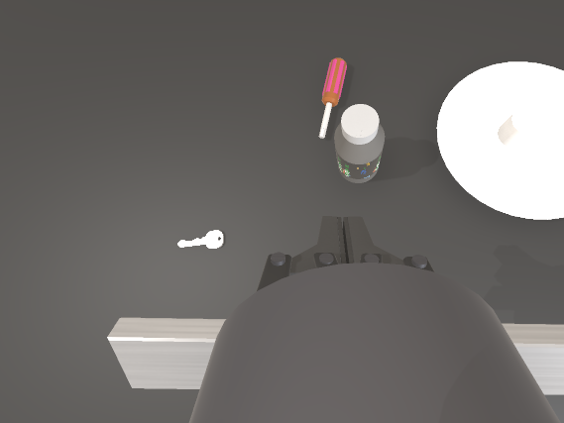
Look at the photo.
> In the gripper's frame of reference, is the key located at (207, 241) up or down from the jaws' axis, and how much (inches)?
down 5.4
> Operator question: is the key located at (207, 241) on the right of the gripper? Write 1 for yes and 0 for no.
0
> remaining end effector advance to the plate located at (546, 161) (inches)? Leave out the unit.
7.3
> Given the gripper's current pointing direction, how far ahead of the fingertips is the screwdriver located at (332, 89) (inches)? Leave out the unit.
10.0
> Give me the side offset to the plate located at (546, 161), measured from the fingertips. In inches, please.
right 8.8
